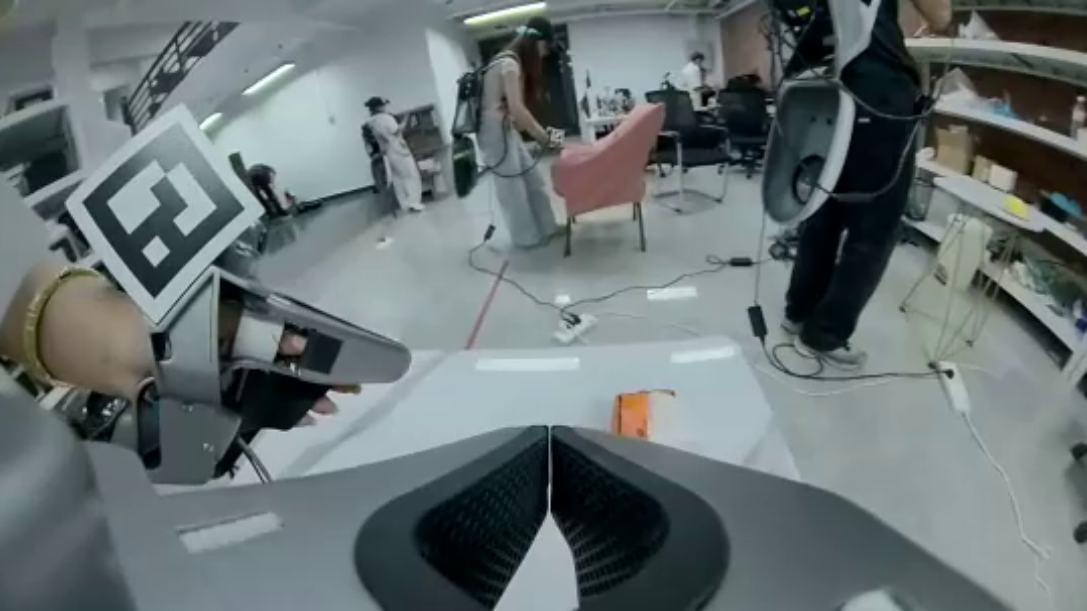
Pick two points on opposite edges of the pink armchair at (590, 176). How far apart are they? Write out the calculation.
Physical size: about 56.5 cm
Edge pixels: (551, 171), (645, 184)
Apparent size = sqrt((645 - 551)^2 + (184 - 171)^2) = 95 px
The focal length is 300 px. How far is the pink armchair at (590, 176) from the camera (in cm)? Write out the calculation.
Depth = focal length * physical size / apparent size = 300 * 56.5 / 95 = 178.4 cm
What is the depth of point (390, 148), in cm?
315.9
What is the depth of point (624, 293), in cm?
149.4
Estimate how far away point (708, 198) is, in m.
2.531
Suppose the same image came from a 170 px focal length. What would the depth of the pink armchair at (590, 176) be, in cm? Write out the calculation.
Depth = focal length * physical size / apparent size = 170 * 56.5 / 95 = 101.1 cm
